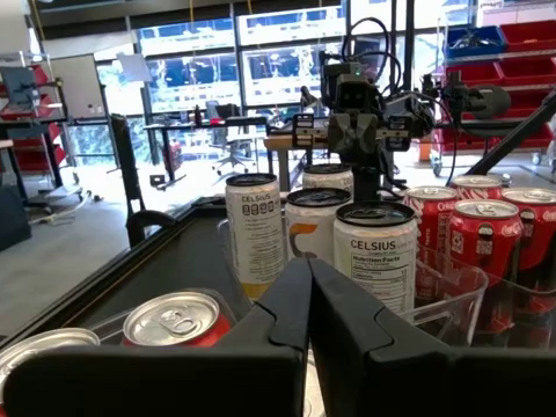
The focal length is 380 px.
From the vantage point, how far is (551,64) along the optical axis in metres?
2.504

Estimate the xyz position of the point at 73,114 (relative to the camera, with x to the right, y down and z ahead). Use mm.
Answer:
(-2099, -967, 3799)

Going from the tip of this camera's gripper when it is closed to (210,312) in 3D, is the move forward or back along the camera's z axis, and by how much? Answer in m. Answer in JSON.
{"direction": "forward", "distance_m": 0.139}

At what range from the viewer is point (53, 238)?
3232 mm

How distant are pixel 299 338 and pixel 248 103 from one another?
446.7cm

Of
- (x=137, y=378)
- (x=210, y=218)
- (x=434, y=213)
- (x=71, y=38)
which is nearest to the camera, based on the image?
(x=137, y=378)

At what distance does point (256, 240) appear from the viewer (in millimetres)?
407

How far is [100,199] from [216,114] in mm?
1657

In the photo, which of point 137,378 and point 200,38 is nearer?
point 137,378

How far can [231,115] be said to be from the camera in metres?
3.852

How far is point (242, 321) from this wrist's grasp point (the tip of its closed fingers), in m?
0.044

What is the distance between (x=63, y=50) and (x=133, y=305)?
4.809 metres

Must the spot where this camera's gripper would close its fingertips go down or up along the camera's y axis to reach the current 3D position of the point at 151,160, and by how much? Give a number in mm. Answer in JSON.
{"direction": "up", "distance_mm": 570}

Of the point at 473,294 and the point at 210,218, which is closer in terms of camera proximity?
the point at 473,294

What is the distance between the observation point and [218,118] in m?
3.823

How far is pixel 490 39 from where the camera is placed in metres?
2.626

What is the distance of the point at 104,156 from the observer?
4.200m

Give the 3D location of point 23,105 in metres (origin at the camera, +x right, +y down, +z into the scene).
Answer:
(-2.386, -0.961, 3.458)

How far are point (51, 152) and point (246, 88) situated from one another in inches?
84.98

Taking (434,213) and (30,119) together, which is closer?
(434,213)

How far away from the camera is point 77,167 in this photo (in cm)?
421.9

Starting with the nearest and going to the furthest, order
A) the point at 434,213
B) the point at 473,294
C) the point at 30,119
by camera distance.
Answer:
the point at 473,294
the point at 434,213
the point at 30,119

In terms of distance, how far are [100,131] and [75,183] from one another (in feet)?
2.129

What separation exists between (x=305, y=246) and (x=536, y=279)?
0.250m

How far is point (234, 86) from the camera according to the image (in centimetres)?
429.8

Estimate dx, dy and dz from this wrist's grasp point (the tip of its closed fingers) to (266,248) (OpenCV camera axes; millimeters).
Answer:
(-21, 24, 300)

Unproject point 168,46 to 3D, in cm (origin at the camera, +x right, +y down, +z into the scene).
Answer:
(-125.0, -184.1, 424.8)
